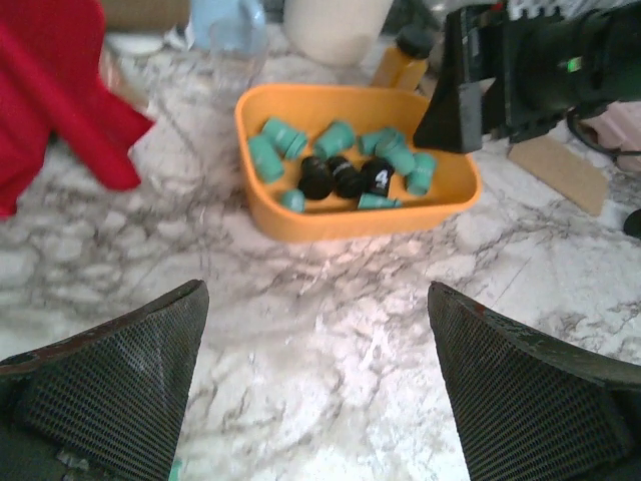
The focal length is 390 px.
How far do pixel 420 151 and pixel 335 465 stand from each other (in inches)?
13.99

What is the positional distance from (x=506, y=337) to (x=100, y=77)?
449 mm

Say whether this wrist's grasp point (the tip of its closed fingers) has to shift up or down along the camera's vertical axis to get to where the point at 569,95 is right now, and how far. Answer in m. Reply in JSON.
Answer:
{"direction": "up", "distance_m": 0.114}

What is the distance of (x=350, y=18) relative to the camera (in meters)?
0.481

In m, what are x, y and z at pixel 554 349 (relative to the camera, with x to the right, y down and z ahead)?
(0.050, 0.023, 0.083)

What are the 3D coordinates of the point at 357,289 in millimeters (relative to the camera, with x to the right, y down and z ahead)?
(35, 45, 377)

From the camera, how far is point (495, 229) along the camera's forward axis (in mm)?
473

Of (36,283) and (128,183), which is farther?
(128,183)

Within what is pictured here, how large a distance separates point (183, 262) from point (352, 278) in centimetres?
15.6

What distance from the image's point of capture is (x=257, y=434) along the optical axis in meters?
0.291

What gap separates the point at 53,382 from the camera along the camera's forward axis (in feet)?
0.215

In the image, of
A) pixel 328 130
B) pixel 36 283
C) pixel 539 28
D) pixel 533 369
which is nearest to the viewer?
pixel 533 369

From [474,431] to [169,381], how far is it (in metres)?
0.085

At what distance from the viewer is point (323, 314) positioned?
35.4 cm

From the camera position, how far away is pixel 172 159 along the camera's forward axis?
39.2cm

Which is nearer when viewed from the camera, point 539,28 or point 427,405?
point 539,28

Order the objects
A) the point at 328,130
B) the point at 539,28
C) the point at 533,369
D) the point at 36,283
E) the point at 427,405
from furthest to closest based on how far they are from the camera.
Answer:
the point at 328,130, the point at 427,405, the point at 36,283, the point at 539,28, the point at 533,369

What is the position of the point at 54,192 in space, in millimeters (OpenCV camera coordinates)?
(-232, -43, 339)

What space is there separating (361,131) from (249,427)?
342 mm

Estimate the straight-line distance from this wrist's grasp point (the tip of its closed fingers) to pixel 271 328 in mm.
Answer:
196

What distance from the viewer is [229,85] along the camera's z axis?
0.430 metres

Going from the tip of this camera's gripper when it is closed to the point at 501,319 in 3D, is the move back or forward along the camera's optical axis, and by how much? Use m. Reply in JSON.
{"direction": "back", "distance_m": 0.048}

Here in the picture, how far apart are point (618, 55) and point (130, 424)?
0.958 ft

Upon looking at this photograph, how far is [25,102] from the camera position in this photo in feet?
0.933

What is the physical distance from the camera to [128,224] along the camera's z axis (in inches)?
13.53

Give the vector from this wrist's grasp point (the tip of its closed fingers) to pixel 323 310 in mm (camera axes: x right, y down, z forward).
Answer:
(9, 44, 207)

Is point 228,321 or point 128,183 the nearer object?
point 228,321
